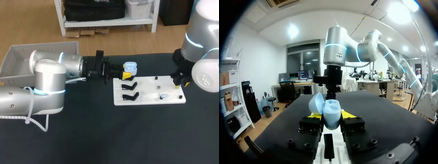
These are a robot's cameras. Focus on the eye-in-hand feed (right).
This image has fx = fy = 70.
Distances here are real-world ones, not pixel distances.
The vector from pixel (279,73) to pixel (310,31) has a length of 1.9 m.
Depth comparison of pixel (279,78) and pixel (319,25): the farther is pixel (279,78).
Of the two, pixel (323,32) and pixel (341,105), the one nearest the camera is pixel (341,105).
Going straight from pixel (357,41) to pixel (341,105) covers 3.1 m.
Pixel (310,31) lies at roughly 1.9 m from the camera.
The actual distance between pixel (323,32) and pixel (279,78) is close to 2.4 m.
